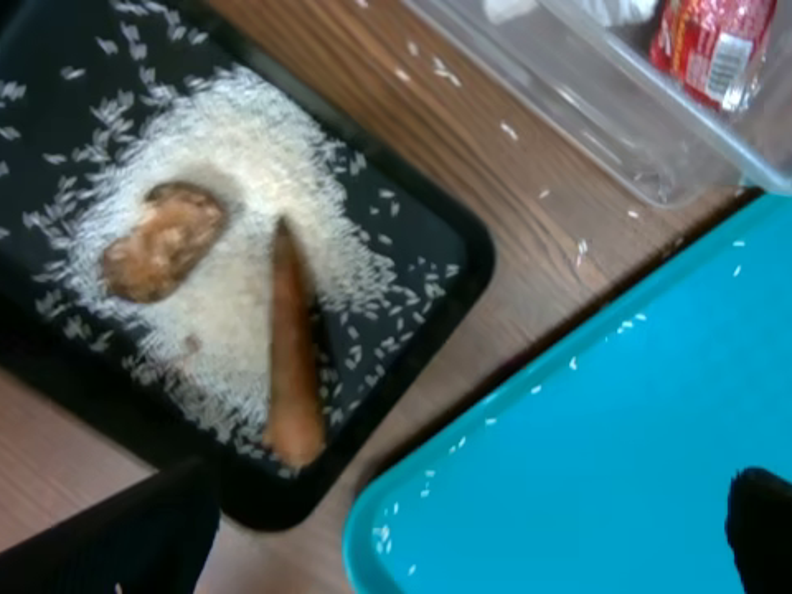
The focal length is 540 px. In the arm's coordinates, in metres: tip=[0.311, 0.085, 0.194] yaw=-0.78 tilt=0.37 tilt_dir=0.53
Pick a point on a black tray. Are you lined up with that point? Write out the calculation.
Black tray: at (53, 27)
Spot straight below the gripper: (437, 326)
Gap right in the image ≈ -0.185 m
Gap up in the image ≈ 0.146 m
Image right, in the arm's axes = (cos(yaw), sin(yaw)) = (cos(-0.78), sin(-0.78)) = (0.711, -0.703)
Image up, in the arm's axes = (-sin(yaw), cos(yaw)) = (0.703, 0.711)
Move = gap right · image right + gap up · image up = -0.185 · (0.711, -0.703) + 0.146 · (0.703, 0.711) = (-0.029, 0.234) m
Goal = tip + move = (0.311, 0.085) + (-0.029, 0.234) = (0.282, 0.319) m
Distance to move = √((-0.029)² + 0.234²) = 0.236 m
Lined up (within 0.02 m)? 0.236 ≥ 0.02, so no
